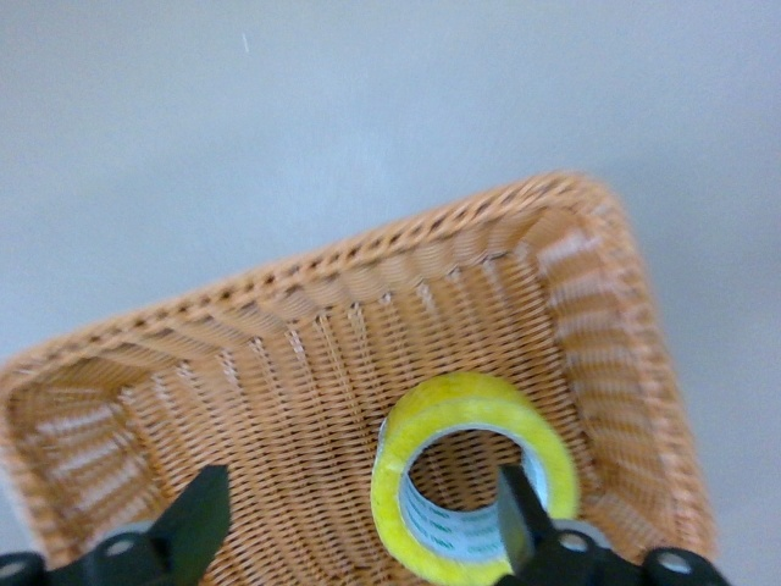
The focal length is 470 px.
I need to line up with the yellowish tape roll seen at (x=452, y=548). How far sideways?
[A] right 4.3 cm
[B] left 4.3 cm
A
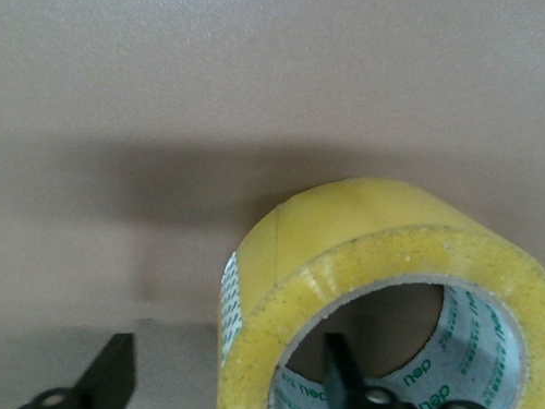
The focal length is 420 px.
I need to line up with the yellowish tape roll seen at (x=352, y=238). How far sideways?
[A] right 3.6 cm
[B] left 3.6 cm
A
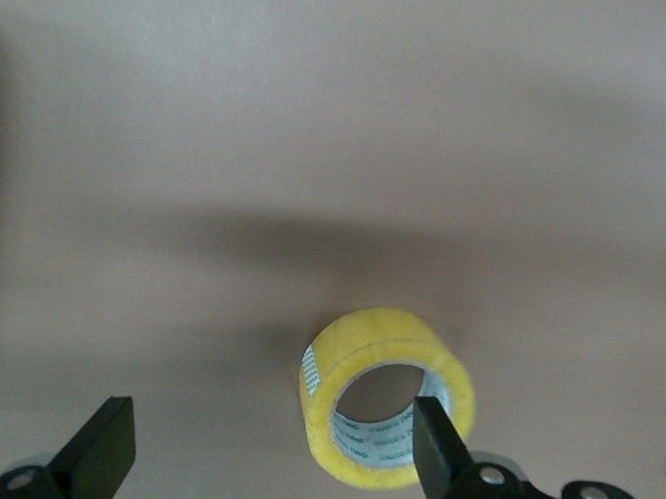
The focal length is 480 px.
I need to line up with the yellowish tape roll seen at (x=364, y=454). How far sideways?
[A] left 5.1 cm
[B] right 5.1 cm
B
